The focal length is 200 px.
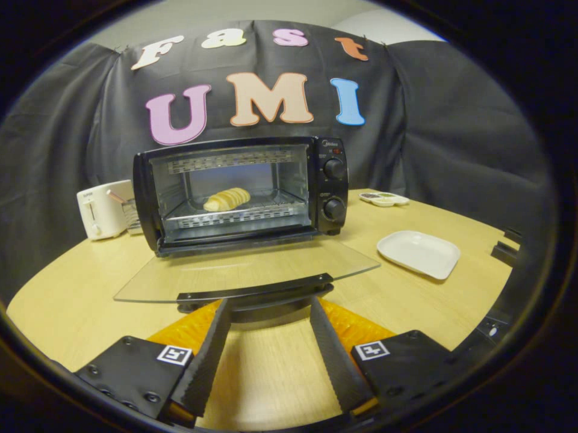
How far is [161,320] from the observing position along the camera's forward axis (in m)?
0.15

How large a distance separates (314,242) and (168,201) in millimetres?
286

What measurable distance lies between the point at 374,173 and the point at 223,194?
34.62 inches

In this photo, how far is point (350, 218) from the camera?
0.50 metres

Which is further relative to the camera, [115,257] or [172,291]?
[115,257]

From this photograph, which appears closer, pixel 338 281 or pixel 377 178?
pixel 338 281

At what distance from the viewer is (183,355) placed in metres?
0.06

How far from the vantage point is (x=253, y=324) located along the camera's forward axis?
6.36 inches

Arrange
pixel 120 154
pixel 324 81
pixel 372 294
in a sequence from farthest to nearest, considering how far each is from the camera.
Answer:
pixel 324 81, pixel 120 154, pixel 372 294

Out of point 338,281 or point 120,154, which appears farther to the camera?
point 120,154

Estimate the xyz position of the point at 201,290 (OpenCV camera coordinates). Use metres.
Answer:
(-0.108, 0.107, 0.215)

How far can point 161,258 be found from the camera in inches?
11.43

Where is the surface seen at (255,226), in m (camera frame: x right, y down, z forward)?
(-0.058, 0.020, 0.339)

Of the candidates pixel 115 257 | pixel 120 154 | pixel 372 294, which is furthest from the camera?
pixel 120 154

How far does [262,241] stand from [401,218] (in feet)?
1.25

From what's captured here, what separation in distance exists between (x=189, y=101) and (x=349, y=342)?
94.2 centimetres

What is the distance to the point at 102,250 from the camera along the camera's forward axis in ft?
1.01

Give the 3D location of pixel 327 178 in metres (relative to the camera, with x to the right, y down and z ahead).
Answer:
(0.065, -0.072, 0.322)

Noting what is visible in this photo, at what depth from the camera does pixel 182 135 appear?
26.17 inches

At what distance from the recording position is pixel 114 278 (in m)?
0.21

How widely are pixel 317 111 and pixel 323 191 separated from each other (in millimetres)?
674

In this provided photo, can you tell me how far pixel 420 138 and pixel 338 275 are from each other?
3.467 ft

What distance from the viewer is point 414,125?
82.7 cm
